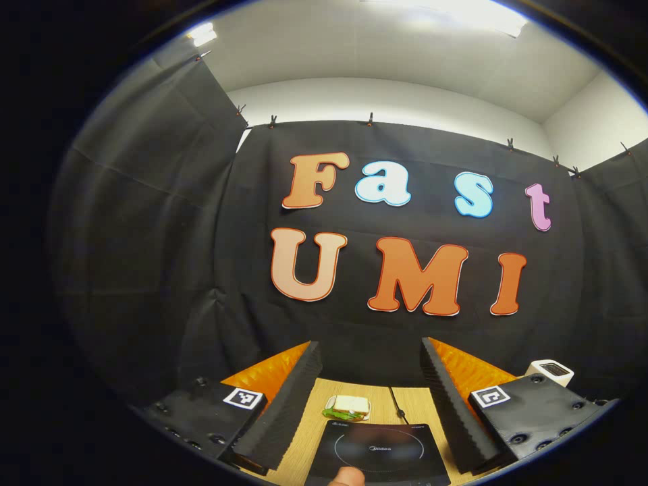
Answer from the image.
Could you check which is nearer to the camera, the spot at pixel 229,146 or the spot at pixel 482,287?
=> spot at pixel 482,287
Looking at this photo, what's the depth of the spot at pixel 362,276 (cm)? Number only.
=> 69.9
Estimate how far from the lens the spot at pixel 309,263 is. (in cm) Number only.
=> 75.3
What's the 3D distance the spot at pixel 309,263 to the spot at pixel 362,276 (cm)? Number only.
=> 19.0
What's the camera's distance to the spot at pixel 407,356 (cm)? Number only.
=> 63.7
Find the distance between the spot at pixel 230,306 and the camera. (in cm) Number only.
=> 76.4
